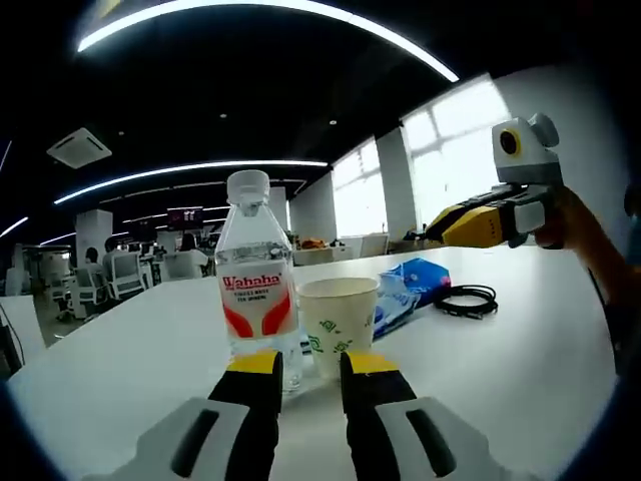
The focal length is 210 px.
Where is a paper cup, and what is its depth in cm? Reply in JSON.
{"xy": [338, 324], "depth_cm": 15.7}
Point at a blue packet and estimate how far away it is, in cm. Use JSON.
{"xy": [406, 292], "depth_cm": 32.4}
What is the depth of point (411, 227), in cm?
289.5
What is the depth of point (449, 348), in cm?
18.3
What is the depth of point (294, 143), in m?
4.027
